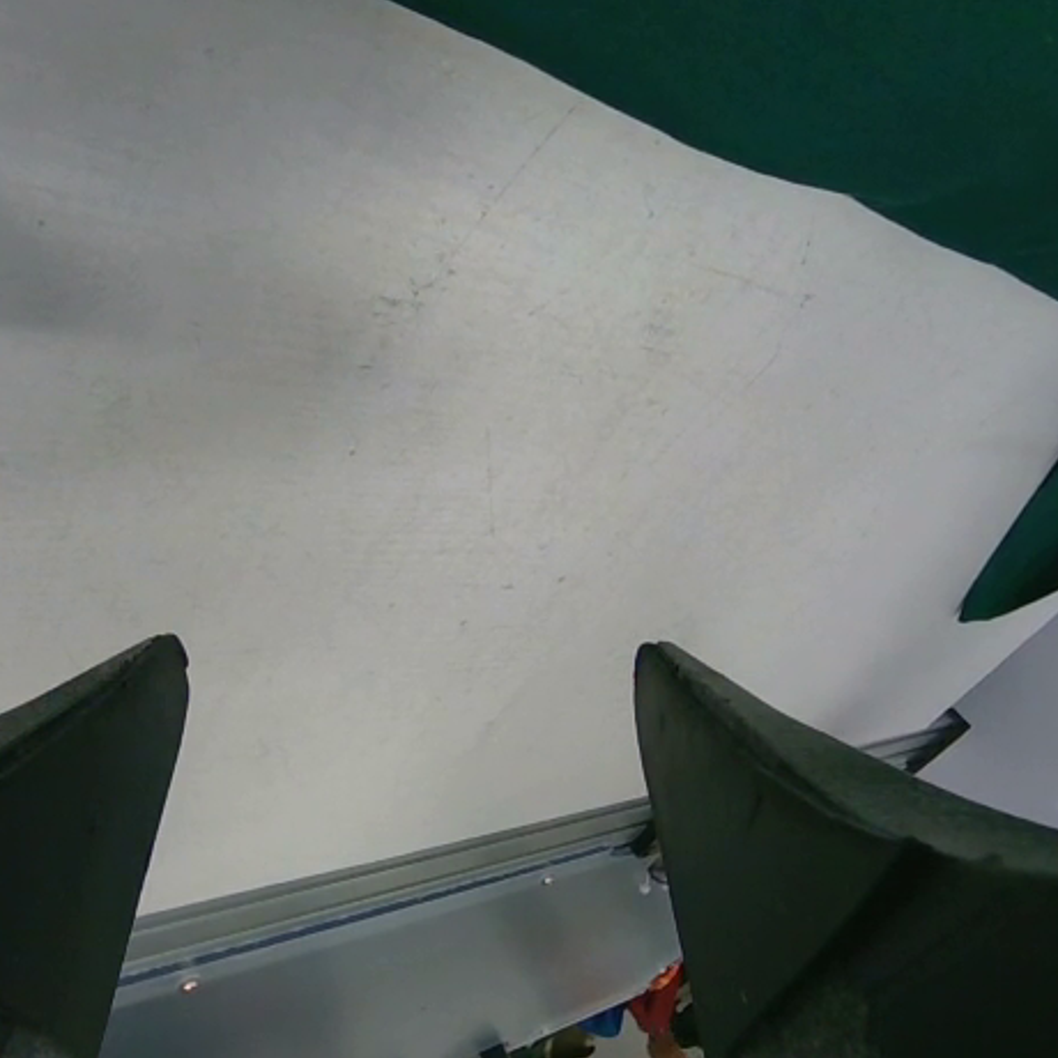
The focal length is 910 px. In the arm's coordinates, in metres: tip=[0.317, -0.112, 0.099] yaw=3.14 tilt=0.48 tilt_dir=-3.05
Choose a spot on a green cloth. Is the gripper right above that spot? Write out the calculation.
Green cloth: pixel (1008, 123)
Spot straight below the gripper: (250, 372)
Error right in the picture ≈ 0.176 m
Error up in the picture ≈ 0.035 m
Picture right, in the arm's axes = (cos(yaw), sin(yaw)) = (cos(3.14), sin(3.14)) = (-1.000, 0.002)
Picture up, in the arm's axes = (-sin(yaw), cos(yaw)) = (-0.002, -1.000)
Move = error right · picture right + error up · picture up = 0.176 · (-1.000, 0.002) + 0.035 · (-0.002, -1.000) = (-0.176, -0.035) m
New position = tip + move = (0.317, -0.112) + (-0.176, -0.035) = (0.141, -0.147) m
Distance to move = √((-0.176)² + (-0.035)²) = 0.179 m
Lined up (within 0.02 m)? 0.179 ≥ 0.02, so no
